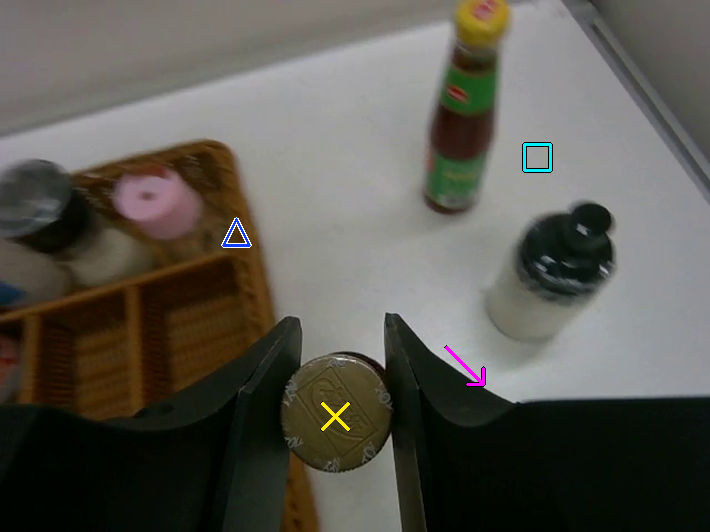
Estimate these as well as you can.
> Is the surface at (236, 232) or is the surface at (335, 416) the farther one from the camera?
surface at (236, 232)
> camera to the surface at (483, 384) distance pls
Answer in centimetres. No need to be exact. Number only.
35
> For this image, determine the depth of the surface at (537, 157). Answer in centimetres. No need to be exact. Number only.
43
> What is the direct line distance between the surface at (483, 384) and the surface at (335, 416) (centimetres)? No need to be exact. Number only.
28
